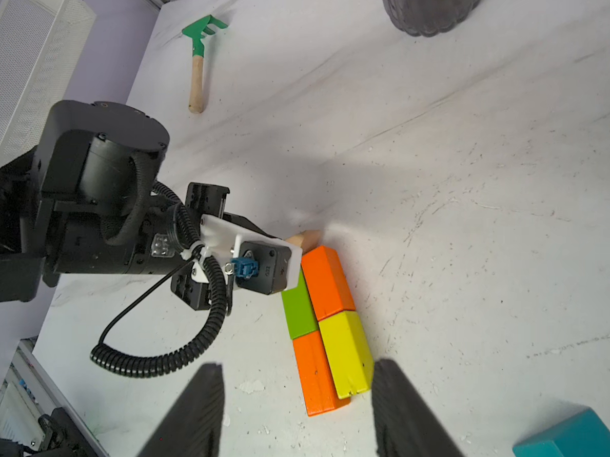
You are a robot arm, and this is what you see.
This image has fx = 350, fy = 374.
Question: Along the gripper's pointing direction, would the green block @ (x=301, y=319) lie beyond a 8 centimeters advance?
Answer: yes

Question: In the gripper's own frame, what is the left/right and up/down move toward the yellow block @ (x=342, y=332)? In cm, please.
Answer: 4.1 centimeters right, 15.7 centimeters down

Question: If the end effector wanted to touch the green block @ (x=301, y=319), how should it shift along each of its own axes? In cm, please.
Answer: 0.6 centimeters right, 16.7 centimeters down, 17.7 centimeters forward

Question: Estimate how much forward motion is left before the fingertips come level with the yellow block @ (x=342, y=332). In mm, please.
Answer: around 155 millimeters

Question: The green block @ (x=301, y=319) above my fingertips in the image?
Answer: yes

